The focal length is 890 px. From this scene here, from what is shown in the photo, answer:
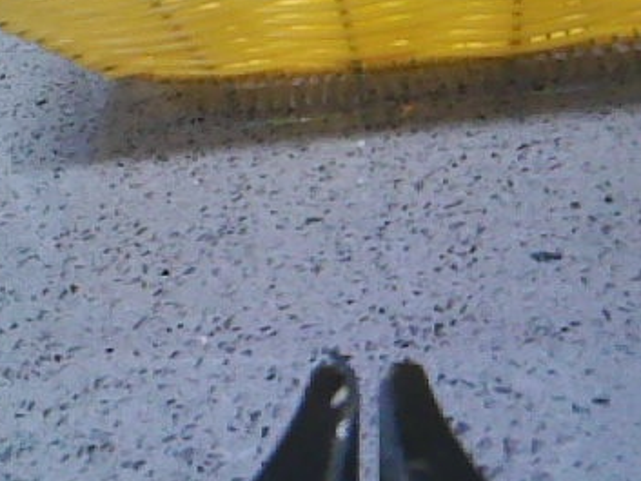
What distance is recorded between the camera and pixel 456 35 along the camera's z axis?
0.760 ft

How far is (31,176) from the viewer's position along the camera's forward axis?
0.25 m

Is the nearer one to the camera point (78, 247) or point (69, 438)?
point (69, 438)

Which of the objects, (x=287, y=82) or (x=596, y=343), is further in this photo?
(x=287, y=82)

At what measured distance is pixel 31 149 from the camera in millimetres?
258

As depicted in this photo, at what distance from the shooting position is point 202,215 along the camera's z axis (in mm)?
222

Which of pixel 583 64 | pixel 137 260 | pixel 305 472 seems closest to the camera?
pixel 305 472

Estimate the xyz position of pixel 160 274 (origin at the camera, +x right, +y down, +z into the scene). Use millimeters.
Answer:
(-37, 8, 208)

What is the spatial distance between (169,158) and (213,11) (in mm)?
44

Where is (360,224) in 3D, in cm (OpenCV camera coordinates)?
(0.9, -0.4, 20.9)

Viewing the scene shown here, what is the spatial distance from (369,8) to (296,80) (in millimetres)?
45

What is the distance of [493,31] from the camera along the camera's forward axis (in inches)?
9.05

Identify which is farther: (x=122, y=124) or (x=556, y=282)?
(x=122, y=124)

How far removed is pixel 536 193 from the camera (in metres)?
0.21

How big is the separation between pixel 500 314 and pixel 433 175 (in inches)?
1.93

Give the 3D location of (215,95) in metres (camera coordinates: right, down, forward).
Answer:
(-0.031, -0.043, 0.263)

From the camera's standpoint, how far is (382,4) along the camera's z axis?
0.22 meters

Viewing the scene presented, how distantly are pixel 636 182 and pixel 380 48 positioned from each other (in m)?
0.08

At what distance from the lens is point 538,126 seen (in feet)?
0.74

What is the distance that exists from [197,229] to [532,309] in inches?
3.32

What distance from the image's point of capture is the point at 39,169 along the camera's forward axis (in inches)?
9.80

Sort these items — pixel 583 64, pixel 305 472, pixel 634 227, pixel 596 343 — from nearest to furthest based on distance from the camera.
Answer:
pixel 305 472, pixel 596 343, pixel 634 227, pixel 583 64

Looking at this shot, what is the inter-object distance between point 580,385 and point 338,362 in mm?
47
